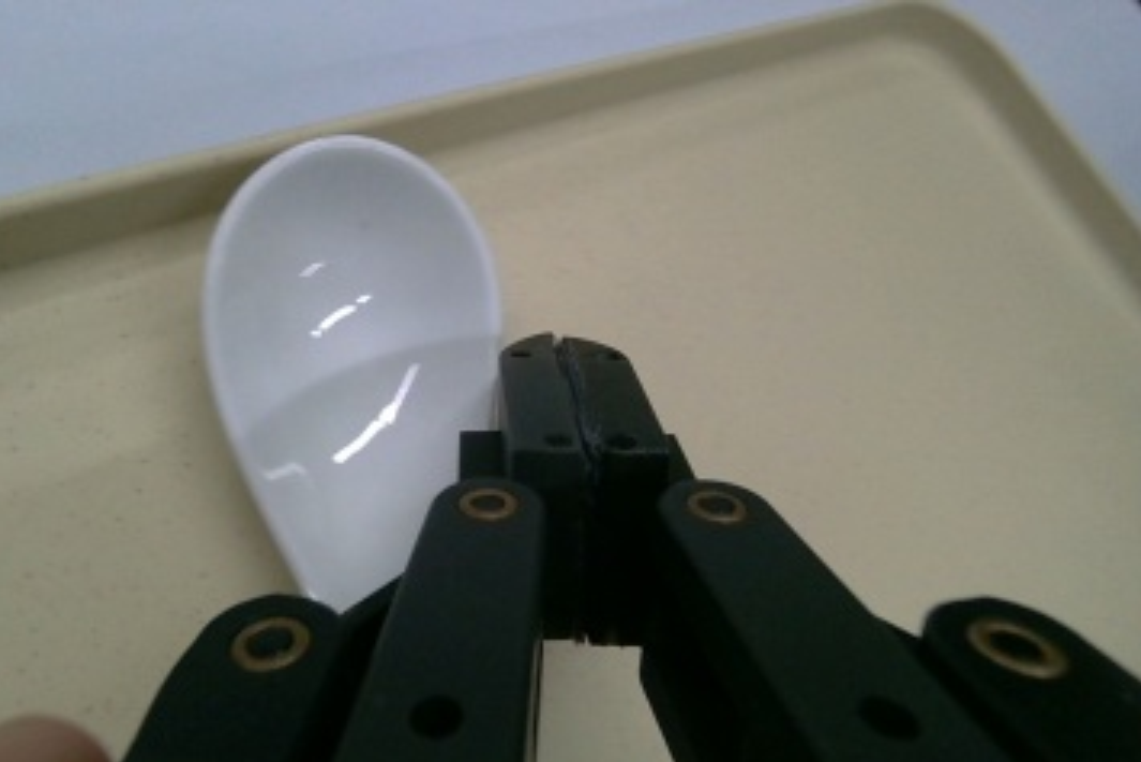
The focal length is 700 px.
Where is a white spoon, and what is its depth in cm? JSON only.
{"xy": [345, 345], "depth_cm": 9.8}
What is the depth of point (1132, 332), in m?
0.206
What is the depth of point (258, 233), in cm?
9.8
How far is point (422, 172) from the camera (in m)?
0.114
